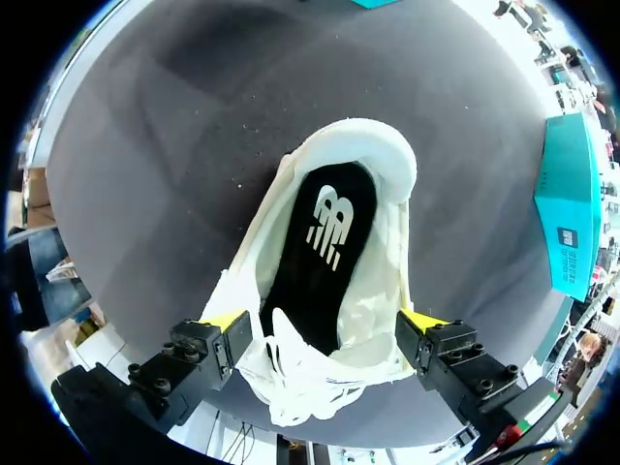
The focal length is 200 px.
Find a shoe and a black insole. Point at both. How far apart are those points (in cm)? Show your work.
Shoe: pixel (317, 271), depth ≈ 15.6 cm
Black insole: pixel (334, 207), depth ≈ 14.6 cm
Gap across the image ≈ 5.0 cm
Depth gap = 15.6 - 14.6 = 1.0 cm
Distance = √(gap across the image² + depth gap²) = √(5.0² + 1.0²) = 5.1 cm
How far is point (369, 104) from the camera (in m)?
0.171
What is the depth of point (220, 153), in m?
0.166
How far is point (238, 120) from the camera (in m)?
0.162
